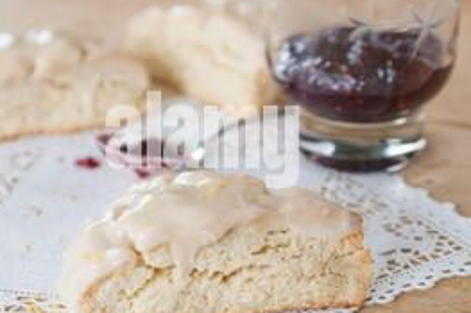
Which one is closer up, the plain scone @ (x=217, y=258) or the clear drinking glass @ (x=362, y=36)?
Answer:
plain scone
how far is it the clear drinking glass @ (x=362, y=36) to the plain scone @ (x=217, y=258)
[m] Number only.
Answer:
0.134
